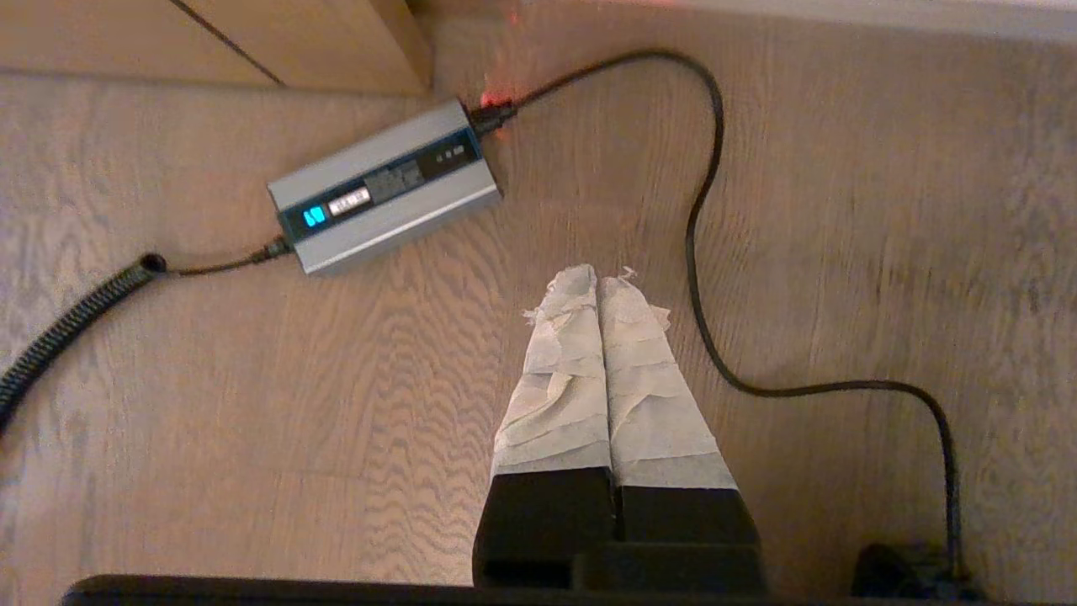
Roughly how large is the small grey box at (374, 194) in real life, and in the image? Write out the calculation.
Actual size ≈ 20.9 cm
Endpoints: (286, 234), (480, 148)
Size in pixels = √((480 - 286)² + (234 - 148)²) = 212 px
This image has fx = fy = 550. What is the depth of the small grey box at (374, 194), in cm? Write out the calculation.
Depth = focal length · actual size / size in pixels = 550 · 20.9 / 212 = 54.2 cm
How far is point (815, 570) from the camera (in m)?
0.579
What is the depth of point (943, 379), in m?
0.574
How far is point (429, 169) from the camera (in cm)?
53.7
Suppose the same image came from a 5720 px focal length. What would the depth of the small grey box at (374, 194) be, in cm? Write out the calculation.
Depth = focal length · actual size / size in pixels = 5720 · 20.9 / 212 = 563.9 cm
